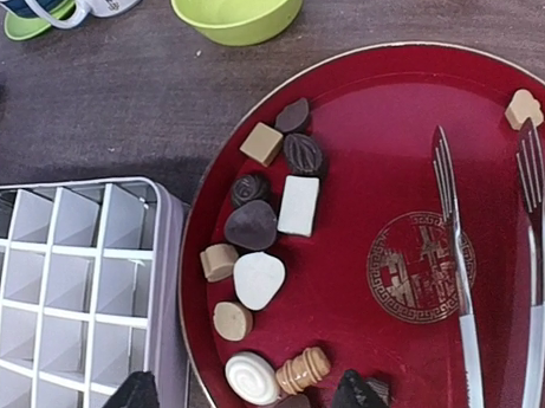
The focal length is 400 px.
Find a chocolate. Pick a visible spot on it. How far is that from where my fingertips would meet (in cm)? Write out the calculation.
Where the fingertips would meet: at (243, 390), depth ≈ 9.2 cm
Chocolate: at (252, 225), depth ≈ 25.0 cm
Forward = object depth − fingertip depth = 25.0 − 9.2 = 15.8 cm
Right of the fingertips ≈ 0.8 cm
Down from the fingertips ≈ -2.3 cm
Distance = √(forward² + right² + down²) = √(15.8² + 0.8² + (-2.3)²) = 16.0 cm
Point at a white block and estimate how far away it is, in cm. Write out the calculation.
Location: (303, 189)
Edges: (293, 234), (303, 177)
Size in the image = √((303 − 293)² + (234 − 177)²) = 58 px
Real size ≈ 3.7 cm
Depth = focal length × real size ÷ size in the image = 400 × 3.7 ÷ 58 = 25.5 cm
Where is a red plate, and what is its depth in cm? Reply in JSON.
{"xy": [381, 98], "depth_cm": 27.1}
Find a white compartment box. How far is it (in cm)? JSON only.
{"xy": [71, 302], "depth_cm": 26.1}
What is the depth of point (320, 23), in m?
0.316
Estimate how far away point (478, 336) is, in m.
0.198
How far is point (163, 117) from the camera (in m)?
0.329
